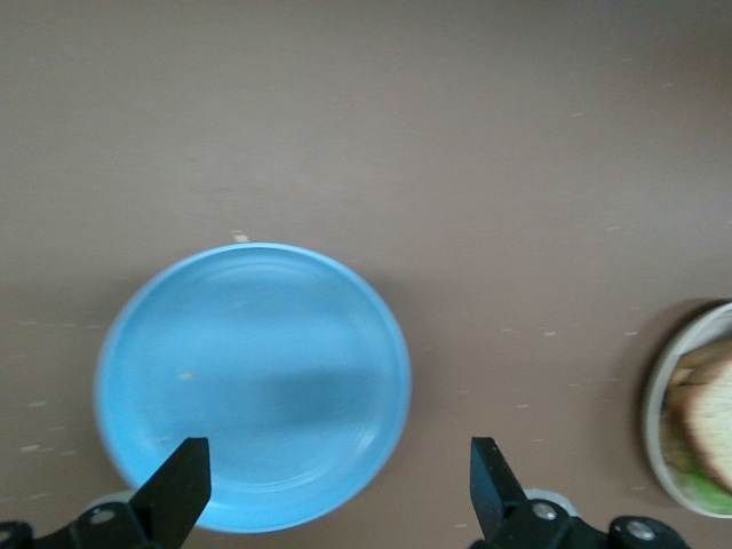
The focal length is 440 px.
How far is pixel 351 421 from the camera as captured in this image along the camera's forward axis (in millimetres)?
323

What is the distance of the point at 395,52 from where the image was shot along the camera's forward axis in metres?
0.313

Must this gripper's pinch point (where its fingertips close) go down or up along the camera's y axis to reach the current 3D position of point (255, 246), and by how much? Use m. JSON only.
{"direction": "up", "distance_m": 0.083}

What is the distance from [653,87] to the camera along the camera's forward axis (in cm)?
35.8

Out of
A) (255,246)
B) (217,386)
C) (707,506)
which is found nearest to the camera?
(255,246)

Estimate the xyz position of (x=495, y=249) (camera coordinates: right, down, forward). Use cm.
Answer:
(9.8, -2.3, 34.5)

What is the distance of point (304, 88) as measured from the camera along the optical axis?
0.994 ft

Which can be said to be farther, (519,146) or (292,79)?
(519,146)

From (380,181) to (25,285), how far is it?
0.796 ft

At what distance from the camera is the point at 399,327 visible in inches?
13.20

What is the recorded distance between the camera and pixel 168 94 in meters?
0.286

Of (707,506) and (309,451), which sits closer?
(309,451)

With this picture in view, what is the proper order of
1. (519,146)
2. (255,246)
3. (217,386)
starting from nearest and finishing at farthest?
(255,246) < (217,386) < (519,146)

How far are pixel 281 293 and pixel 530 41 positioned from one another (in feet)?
0.867

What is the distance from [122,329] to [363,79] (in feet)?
0.755

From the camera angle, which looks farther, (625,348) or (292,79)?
(625,348)

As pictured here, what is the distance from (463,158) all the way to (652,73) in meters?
0.179

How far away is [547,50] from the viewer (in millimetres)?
337

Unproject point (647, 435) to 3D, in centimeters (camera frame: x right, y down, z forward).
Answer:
(23.5, 13.2, 37.1)

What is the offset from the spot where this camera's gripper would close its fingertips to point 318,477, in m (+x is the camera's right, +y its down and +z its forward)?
(-0.027, 0.081, 0.156)

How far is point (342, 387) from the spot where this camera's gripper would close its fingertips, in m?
0.157

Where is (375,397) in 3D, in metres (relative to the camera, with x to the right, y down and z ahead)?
(0.004, 0.085, 0.320)

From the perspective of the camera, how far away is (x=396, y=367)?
312 millimetres

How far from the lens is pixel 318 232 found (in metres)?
0.315

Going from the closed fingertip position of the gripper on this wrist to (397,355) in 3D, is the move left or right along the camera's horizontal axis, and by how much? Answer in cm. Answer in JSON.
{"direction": "right", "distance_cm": 2.9}

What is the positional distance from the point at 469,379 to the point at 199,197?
24.2cm

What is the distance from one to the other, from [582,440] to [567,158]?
0.784ft
